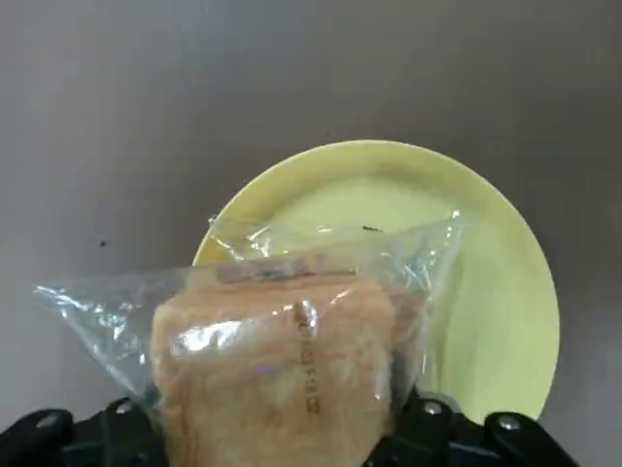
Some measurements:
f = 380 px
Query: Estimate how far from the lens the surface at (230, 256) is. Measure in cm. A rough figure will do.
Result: Estimated at 20 cm.
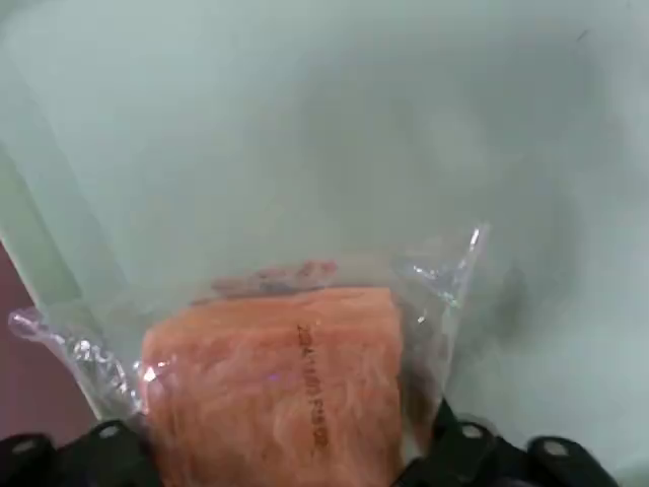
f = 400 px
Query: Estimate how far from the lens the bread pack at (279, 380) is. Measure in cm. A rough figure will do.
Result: Estimated at 10 cm.
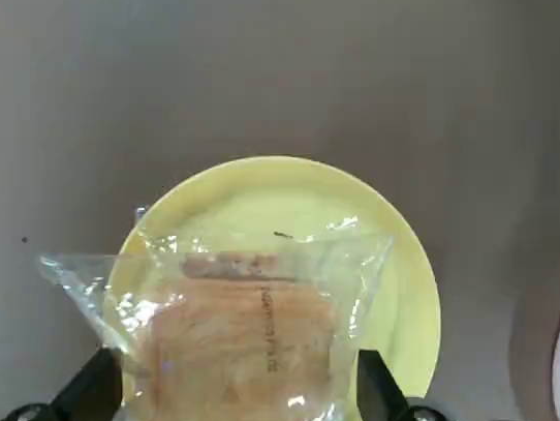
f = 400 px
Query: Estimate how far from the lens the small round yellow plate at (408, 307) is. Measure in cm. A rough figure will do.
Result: Estimated at 23 cm.
